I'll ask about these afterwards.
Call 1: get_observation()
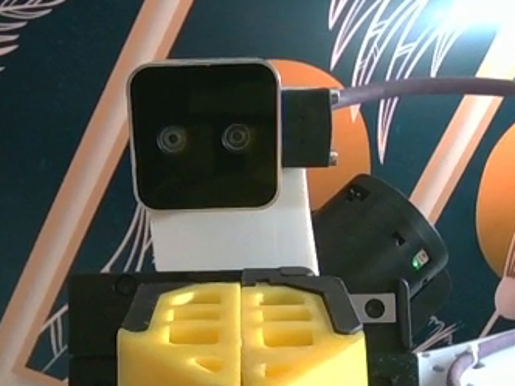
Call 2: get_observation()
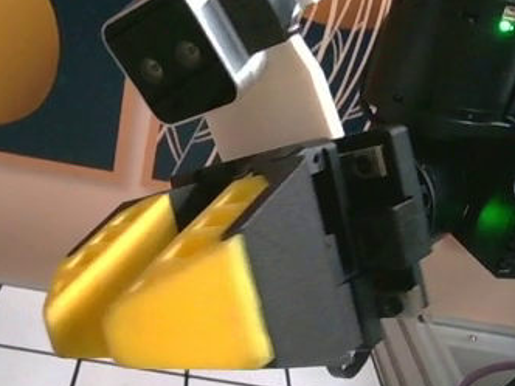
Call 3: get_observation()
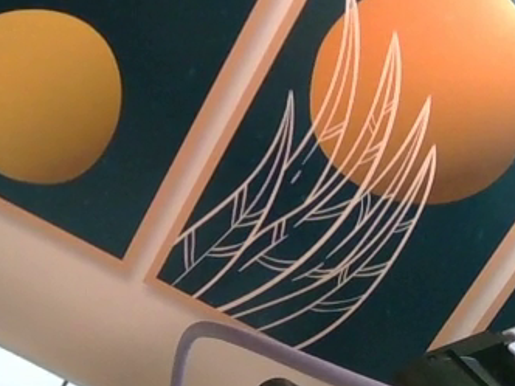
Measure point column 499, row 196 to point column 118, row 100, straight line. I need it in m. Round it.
0.41

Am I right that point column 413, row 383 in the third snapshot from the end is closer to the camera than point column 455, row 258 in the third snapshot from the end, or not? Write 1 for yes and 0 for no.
1

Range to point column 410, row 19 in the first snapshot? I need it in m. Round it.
0.67

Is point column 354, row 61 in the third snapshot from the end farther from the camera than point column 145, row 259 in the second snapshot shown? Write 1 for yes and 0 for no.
1

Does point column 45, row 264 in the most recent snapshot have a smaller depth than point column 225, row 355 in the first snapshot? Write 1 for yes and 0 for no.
0

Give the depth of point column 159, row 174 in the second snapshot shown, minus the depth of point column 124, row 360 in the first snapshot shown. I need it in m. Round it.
0.55

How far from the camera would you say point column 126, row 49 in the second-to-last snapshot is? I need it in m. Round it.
0.20

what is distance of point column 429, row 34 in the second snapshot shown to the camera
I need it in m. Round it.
0.23

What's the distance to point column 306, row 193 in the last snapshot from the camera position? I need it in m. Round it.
0.66

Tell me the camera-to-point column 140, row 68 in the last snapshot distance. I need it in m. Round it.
0.63

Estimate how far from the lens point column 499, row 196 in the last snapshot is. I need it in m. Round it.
0.67

